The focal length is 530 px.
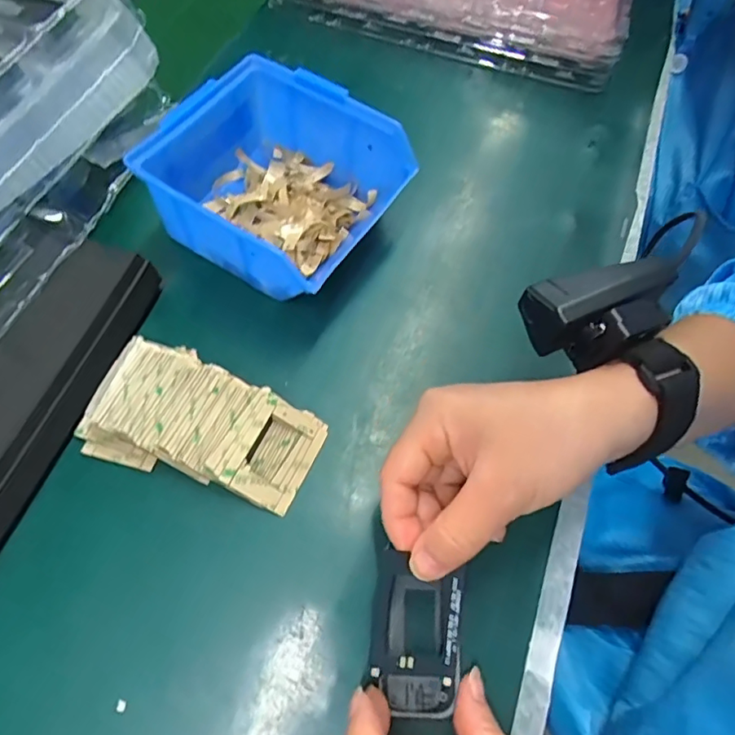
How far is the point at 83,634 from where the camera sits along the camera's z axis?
0.25 m

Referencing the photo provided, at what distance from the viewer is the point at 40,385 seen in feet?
0.90

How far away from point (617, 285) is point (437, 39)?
31.1cm

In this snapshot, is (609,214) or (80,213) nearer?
(80,213)

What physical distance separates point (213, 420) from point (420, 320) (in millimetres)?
141

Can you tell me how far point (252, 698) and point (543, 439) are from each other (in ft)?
0.58

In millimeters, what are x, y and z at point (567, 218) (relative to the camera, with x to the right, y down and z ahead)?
(142, -106, 381)

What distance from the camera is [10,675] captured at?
246mm

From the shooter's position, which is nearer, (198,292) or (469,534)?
(469,534)

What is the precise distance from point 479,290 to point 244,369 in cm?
15.9

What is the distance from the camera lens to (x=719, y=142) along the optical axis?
67.7 cm

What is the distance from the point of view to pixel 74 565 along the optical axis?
0.27 metres

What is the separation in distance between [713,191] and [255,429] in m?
0.70

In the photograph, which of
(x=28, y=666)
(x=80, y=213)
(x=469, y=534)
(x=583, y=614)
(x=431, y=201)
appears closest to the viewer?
(x=469, y=534)

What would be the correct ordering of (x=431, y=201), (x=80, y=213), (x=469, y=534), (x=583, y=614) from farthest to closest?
(x=431, y=201)
(x=583, y=614)
(x=80, y=213)
(x=469, y=534)

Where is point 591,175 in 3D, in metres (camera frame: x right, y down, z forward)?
(0.170, -0.146, 0.406)

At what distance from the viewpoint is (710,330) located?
26.7cm

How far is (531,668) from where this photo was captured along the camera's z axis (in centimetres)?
25.7

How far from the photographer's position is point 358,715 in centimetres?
20.3

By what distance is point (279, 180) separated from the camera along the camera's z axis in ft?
1.14

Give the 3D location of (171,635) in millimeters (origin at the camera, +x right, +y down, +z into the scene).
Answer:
(-93, 128, 255)

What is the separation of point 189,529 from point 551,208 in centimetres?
32.1
